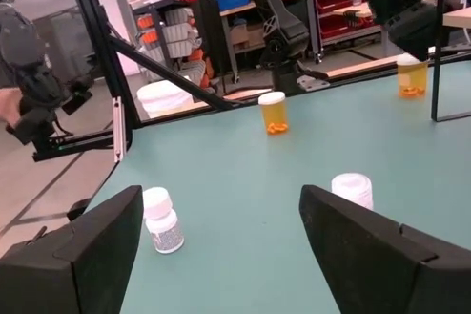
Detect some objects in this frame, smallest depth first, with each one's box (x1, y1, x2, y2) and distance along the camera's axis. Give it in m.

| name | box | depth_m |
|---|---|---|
| white pill bottle | [143, 187, 184, 254] | 0.326 |
| cardboard box | [230, 24, 249, 45] | 3.603 |

